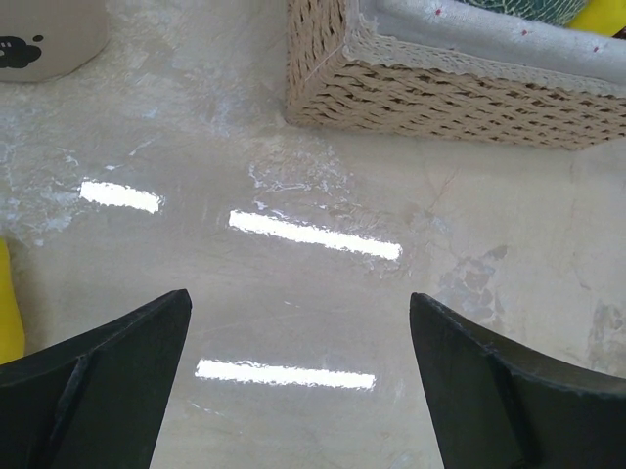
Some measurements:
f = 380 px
Does the wicker fruit basket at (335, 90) lie on the left-hand or right-hand side of the gripper? Answer: right
Should the hand be moved left or right to match up with the yellow fruit at (12, 331)? Answer: left
Is the yellow fruit at (12, 331) still farther away than 6.5 cm along the line the tool tip is pointing? Answer: no
How much further along its pointing direction must the tool tip go to reach the level of the wicker fruit basket? Give it in cm. Answer: 16.3
